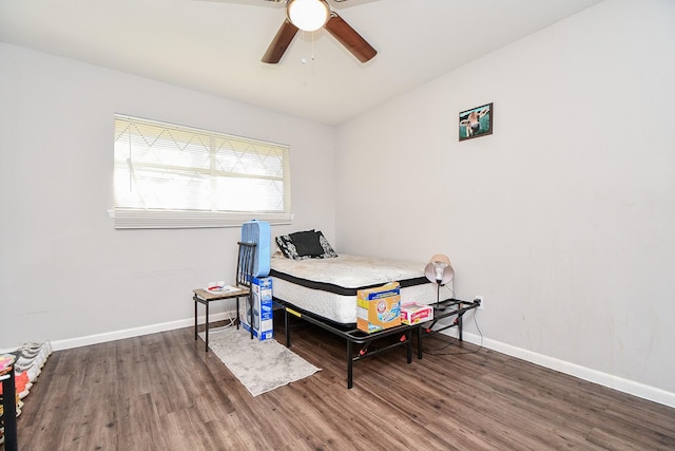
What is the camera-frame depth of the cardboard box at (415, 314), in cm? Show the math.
Edge pixels: (400, 315), (433, 311)
True span parallel to the image plane ≈ 26.4 cm
Span in the image = √((433 − 400)² + (315 − 311)²) = 33 px
Focal length ≈ 300 px
Depth = focal length × true span / span in the image = 300 × 26.4 / 33 = 240.0 cm
